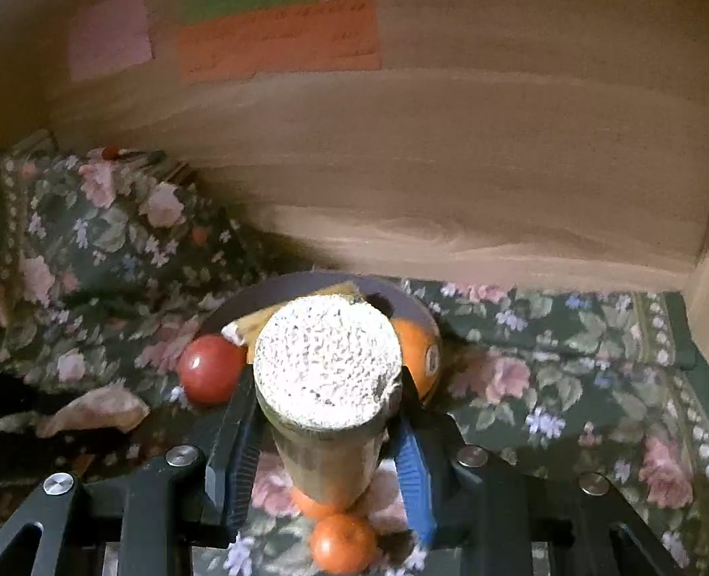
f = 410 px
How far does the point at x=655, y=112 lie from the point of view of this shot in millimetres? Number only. 245
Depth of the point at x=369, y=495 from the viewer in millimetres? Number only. 222
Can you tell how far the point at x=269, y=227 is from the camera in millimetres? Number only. 426
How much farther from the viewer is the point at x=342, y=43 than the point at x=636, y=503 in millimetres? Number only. 108
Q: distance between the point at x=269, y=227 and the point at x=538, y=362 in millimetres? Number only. 293
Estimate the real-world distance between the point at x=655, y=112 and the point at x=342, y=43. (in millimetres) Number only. 266
